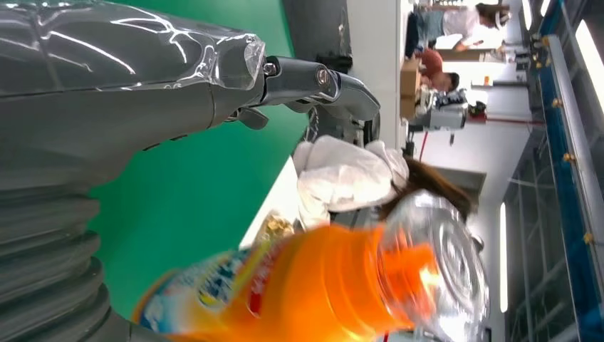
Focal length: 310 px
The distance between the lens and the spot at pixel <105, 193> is 13.3in.
